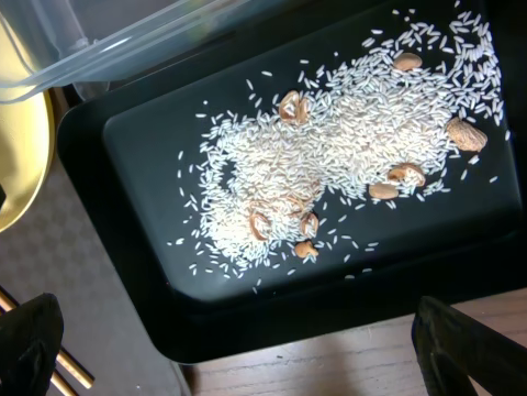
Relative to my fingers, the yellow plate at [12, 127] is on my left.
For alignment with the black tray at [489, 241], the direction of travel is right.
In gripper coordinates, the vertical delta from the gripper's pointing axis to the yellow plate at [12, 127] is 1.1cm up.
